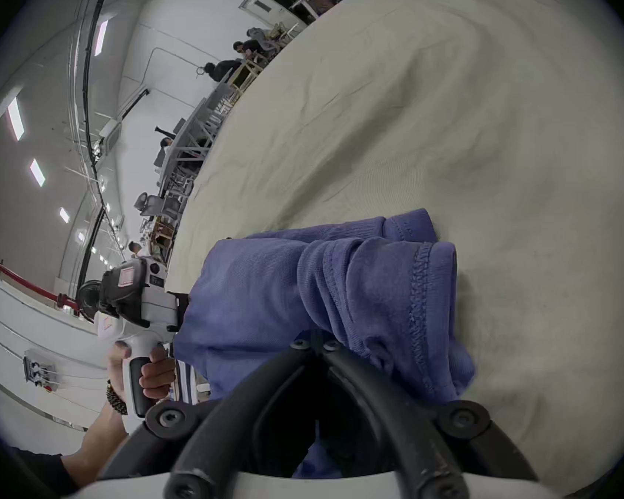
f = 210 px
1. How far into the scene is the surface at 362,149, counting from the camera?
15.1 cm
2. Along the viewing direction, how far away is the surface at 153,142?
734.3 cm
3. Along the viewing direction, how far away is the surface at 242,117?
65.8 cm
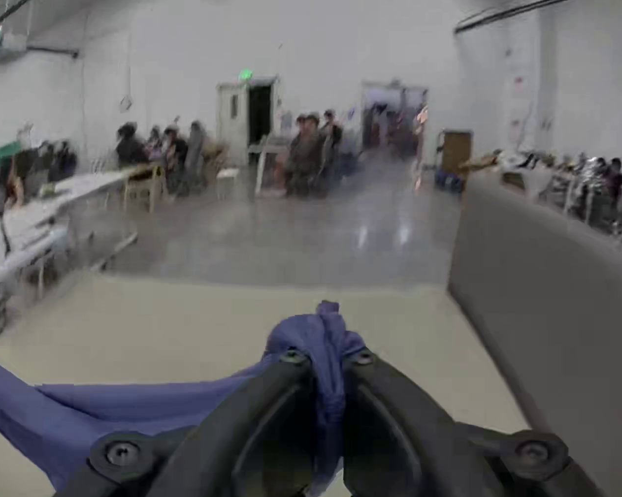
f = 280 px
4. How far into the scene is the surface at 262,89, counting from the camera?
586.5 cm
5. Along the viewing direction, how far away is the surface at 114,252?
235.2 cm
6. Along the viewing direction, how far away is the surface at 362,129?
625.3 cm
